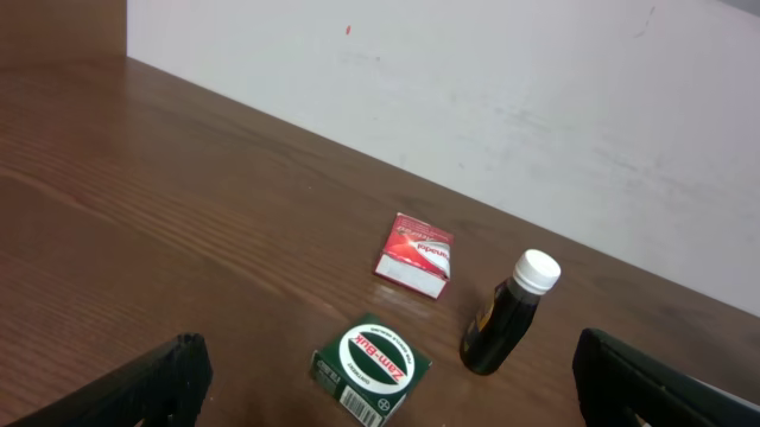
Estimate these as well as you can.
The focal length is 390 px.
tool-frame up/down offset to the green Zam-Buk box at pixel column 368, row 367 (centimeters; positive means up) = -13.3
gripper-closest of the white cap at pixel column 537, row 267 and the red box at pixel column 416, row 259 = white cap
the dark bottle at pixel column 500, row 325 from gripper fingertips (centimeters) = 22.8
end effector advance needed to reach the green Zam-Buk box at pixel column 368, row 367 (centimeters) = 11.6
hand lateral shift for the green Zam-Buk box at pixel column 368, row 367 (centimeters; positive means right) = -1.0
